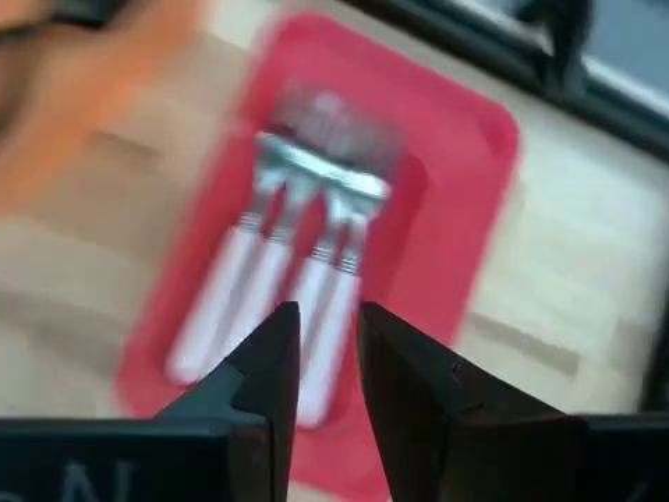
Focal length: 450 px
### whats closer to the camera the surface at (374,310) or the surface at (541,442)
The surface at (541,442) is the nearer one.

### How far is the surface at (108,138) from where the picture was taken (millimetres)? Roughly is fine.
Estimated at 228 millimeters.

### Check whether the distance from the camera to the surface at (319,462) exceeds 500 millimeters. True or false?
false

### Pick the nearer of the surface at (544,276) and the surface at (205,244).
Looks like the surface at (205,244).

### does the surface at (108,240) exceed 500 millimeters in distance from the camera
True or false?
false

